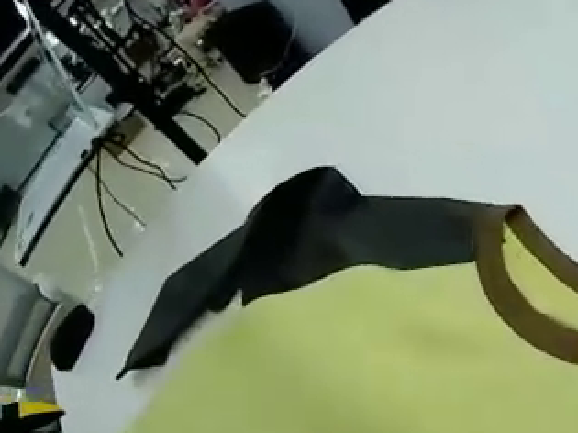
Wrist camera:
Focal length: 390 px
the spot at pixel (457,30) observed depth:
43.1 centimeters.
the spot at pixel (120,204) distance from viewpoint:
289.2 centimeters.
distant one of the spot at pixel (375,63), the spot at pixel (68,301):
The spot at pixel (68,301).
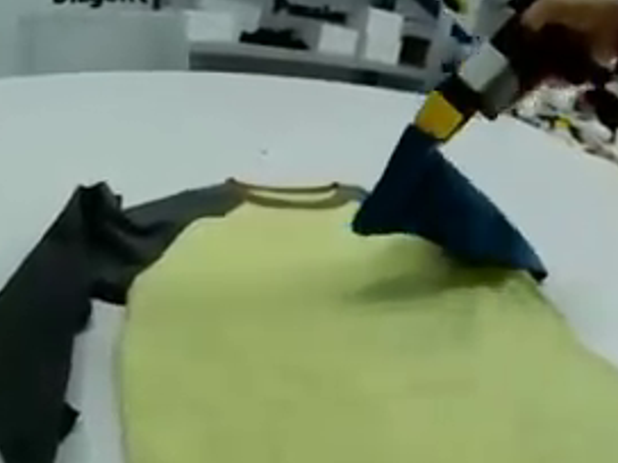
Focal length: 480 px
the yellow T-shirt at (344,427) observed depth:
23.9 centimeters.
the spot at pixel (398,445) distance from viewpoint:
23.4 centimeters.
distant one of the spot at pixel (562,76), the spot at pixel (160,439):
The spot at pixel (562,76).
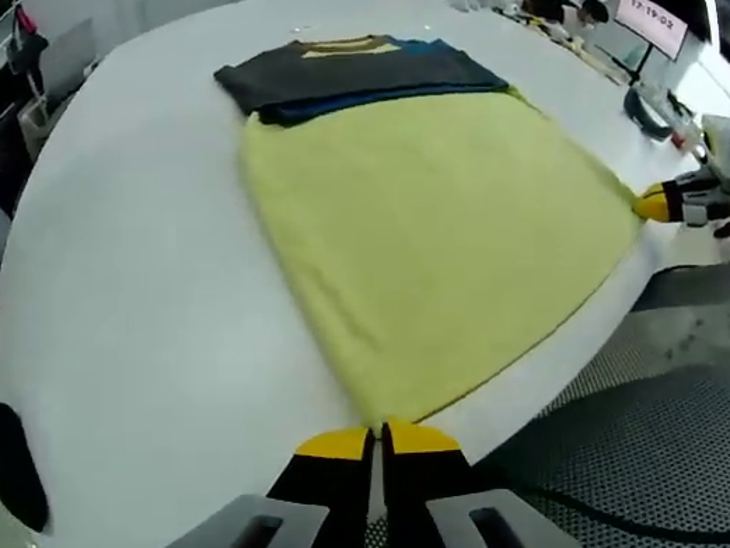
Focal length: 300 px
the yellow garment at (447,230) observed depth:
18.0 centimeters.
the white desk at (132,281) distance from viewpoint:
14.5 centimeters.
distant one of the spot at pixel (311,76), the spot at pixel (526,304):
The spot at pixel (311,76).
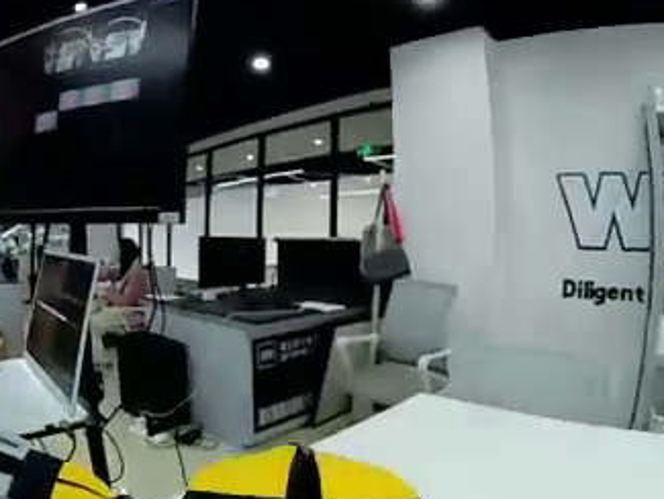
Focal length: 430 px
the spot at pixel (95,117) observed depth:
54.4 centimeters.
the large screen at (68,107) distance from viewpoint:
54.8 centimeters.
